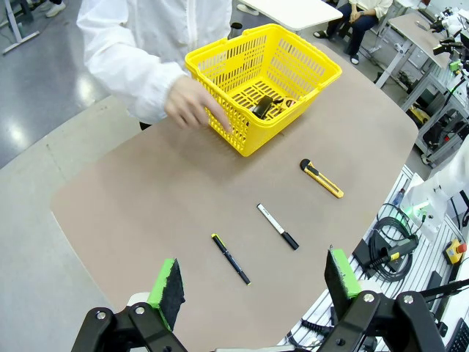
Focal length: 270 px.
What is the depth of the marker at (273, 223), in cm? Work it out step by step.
Actual size: about 13.5 cm
Edge pixels: (258, 205), (296, 248)
Size in pixels = sqrt((296 - 258)^2 + (248 - 205)^2) = 57 px
Depth = focal length * actual size / size in pixels = 270 * 13.5 / 57 = 63.9 cm
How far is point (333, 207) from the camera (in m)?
0.657
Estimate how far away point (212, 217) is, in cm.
59.0
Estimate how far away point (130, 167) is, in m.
0.608
